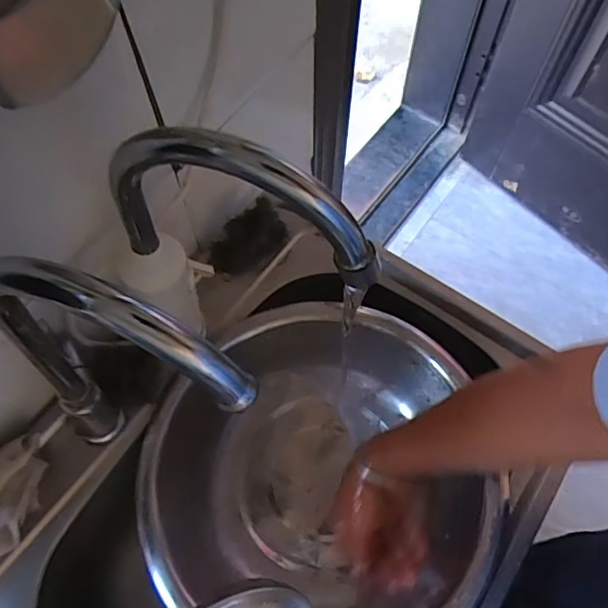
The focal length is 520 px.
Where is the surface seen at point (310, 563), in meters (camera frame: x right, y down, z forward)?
(0.007, 0.271, 0.546)

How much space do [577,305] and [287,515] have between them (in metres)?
1.091

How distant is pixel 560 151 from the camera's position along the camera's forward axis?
4.278 feet

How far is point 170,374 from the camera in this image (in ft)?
1.782

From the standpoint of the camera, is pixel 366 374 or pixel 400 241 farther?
pixel 400 241

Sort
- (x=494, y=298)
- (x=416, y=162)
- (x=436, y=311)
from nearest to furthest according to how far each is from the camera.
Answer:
(x=436, y=311)
(x=494, y=298)
(x=416, y=162)

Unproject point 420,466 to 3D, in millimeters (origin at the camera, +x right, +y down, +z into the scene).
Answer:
(102, 143, 459)

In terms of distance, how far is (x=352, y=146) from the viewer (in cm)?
190.4

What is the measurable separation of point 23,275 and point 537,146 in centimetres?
139.9

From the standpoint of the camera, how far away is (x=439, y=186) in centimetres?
156.4

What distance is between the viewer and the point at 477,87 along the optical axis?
1548 millimetres

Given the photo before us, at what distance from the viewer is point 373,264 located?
27.9 cm

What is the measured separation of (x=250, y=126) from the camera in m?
0.675

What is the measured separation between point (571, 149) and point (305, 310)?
105.5cm

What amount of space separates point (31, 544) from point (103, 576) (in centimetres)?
10.3

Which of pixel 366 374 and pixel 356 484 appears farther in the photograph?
pixel 366 374

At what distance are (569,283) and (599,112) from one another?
44.5 cm

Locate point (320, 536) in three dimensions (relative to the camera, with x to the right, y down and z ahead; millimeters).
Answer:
(18, 249, 561)

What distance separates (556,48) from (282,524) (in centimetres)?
117.5

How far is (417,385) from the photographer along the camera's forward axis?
552mm

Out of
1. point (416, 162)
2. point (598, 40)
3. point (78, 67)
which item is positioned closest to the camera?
point (78, 67)

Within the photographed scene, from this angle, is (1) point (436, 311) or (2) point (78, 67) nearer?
(2) point (78, 67)

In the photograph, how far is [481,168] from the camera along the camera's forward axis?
1558 mm
